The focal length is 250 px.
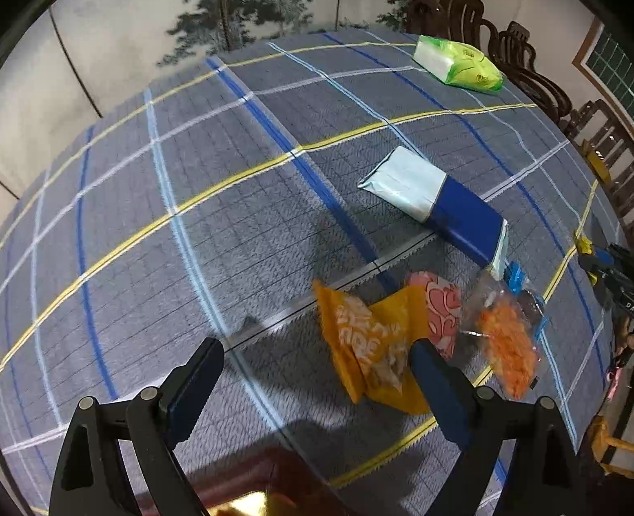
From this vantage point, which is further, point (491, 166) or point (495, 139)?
point (495, 139)

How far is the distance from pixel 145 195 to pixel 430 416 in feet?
0.900

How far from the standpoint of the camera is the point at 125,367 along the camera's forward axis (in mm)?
124

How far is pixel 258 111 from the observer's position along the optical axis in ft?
0.707

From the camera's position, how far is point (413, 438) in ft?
0.389

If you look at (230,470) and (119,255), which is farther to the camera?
(119,255)

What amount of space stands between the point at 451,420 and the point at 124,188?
0.283m

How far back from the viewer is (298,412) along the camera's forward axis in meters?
0.125

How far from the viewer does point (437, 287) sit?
130 millimetres

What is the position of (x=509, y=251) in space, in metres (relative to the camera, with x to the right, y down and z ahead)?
(0.166, -0.009, 0.171)

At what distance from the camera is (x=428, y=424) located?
0.122 m

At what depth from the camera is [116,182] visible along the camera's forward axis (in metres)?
0.182

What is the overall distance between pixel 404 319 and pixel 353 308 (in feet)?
0.088

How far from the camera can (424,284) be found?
0.428ft

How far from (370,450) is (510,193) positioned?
260mm

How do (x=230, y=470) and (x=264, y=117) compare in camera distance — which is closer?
(x=230, y=470)

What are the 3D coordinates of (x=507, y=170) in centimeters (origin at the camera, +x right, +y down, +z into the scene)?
(21.2, -10.2, 20.9)

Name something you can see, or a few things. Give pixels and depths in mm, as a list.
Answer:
- glossy orange foil pouch [371, 345]: 109 mm
